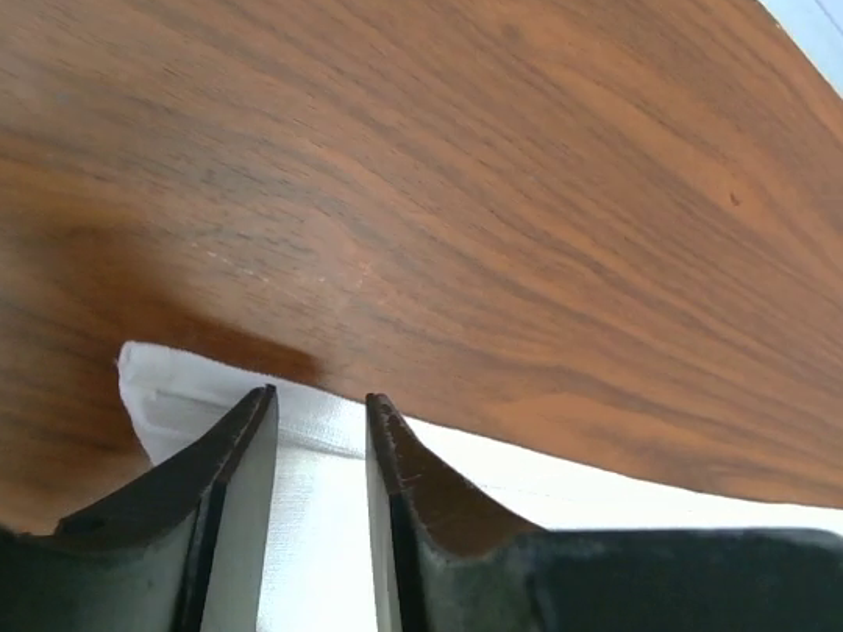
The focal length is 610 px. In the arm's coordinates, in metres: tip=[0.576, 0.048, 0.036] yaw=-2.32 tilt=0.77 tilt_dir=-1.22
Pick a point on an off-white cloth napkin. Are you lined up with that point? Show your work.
Off-white cloth napkin: at (317, 606)
Going straight down, the gripper lands at: (302, 388)
Gap right in the picture ≈ 0.005 m
Gap up in the picture ≈ -0.067 m
Picture right, in the arm's axes = (cos(yaw), sin(yaw)) = (cos(-2.32), sin(-2.32)) = (-0.681, -0.732)
Picture up, in the arm's axes = (-sin(yaw), cos(yaw)) = (0.732, -0.681)
Move = gap right × picture right + gap up × picture up = 0.005 × (-0.681, -0.732) + (-0.067) × (0.732, -0.681) = (-0.052, 0.042) m
Goal = tip + move = (0.576, 0.048) + (-0.052, 0.042) = (0.524, 0.090) m
Length of the move = √((-0.052)² + 0.042²) = 0.067 m
Lined up (within 0.02 m)? 0.067 ≥ 0.02, so no
